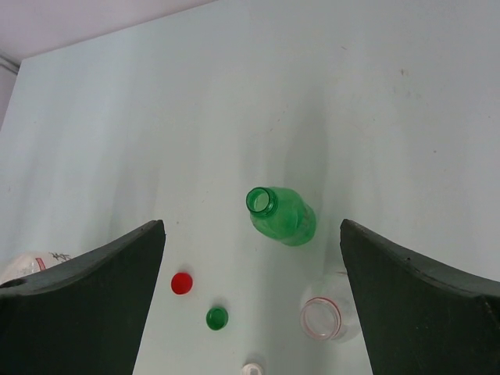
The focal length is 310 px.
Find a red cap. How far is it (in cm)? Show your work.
Pixel: (181, 284)
Edges: (171, 283), (192, 283)
Apparent span = 192 - 171 = 21 px
True span ~ 3.3 cm
Depth = focal length * true span / apparent span = 310 * 3.3 / 21 = 48.7 cm
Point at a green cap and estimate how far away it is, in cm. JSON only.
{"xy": [217, 316], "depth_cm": 43.4}
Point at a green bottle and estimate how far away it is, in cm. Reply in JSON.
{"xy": [282, 216], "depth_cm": 30.6}
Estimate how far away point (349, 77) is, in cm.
46.3
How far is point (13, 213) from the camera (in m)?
0.663
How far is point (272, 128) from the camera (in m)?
0.488
